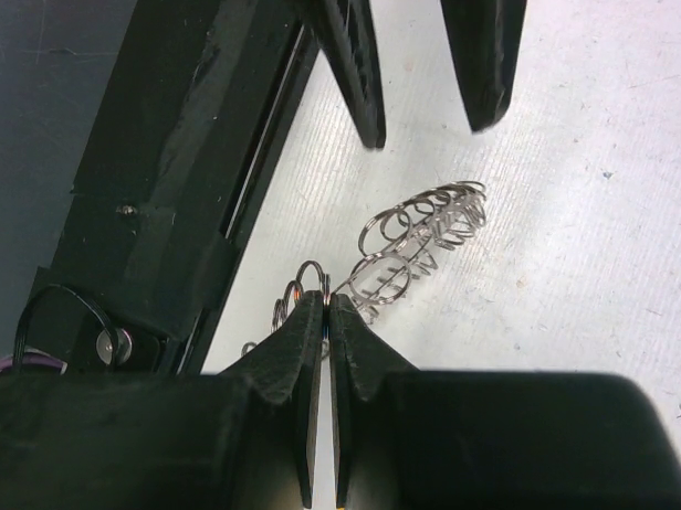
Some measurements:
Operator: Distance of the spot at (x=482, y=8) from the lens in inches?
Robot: 3 inches.
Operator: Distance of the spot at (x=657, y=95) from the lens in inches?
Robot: 11 inches.
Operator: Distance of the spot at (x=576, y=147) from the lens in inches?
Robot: 12 inches.
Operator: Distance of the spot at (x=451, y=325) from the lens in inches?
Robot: 12 inches.
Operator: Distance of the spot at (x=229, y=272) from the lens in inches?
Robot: 13 inches.
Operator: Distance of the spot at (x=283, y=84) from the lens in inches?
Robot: 13 inches.
